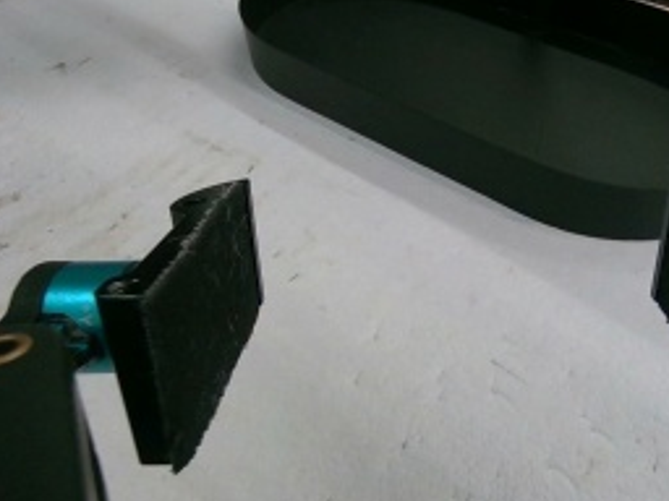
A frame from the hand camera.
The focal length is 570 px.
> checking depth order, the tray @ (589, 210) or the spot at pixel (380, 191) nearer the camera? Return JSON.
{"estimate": "tray @ (589, 210)"}
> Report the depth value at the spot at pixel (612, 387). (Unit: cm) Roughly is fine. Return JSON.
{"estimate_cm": 18}
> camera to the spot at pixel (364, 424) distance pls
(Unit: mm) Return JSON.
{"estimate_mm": 185}
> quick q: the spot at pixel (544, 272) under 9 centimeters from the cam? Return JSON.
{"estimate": false}
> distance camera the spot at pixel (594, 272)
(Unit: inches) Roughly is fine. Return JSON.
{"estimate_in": 8}
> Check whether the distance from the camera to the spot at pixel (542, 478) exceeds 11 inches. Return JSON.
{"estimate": false}
